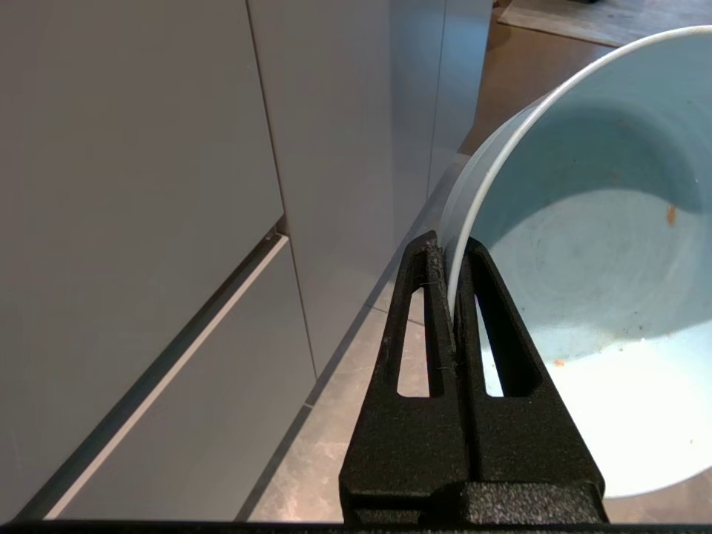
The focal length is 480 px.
> What's the depth of the spot at pixel <74, 357> in this frame in inches? No need to be exact. Reply in plain English.
The camera is separated from the spot at pixel <74, 357> by 13in.
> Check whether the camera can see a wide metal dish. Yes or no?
No.
> Estimate the camera's range to the spot at pixel <113, 91>. (Unit: inches) No need to be exact. Reply in plain English.
The distance between the lens and the spot at pixel <113, 91> is 11in.
> Give a pixel on a pale blue dish, and its distance along the optical axis in inches.
<662, 253>, 7in
